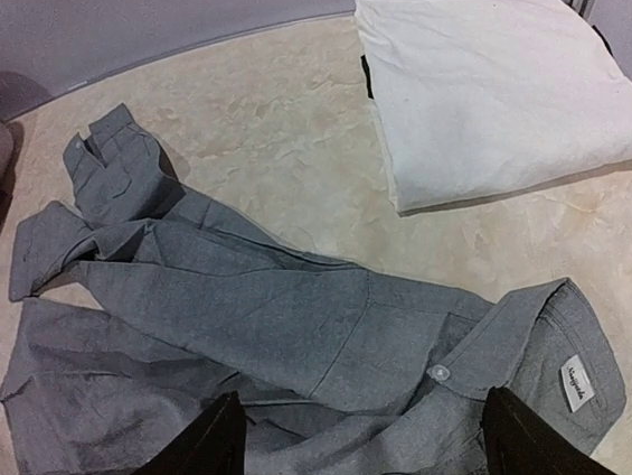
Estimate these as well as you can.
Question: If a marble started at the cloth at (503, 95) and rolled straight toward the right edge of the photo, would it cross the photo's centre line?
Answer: no

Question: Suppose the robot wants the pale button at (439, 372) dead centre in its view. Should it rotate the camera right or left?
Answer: right

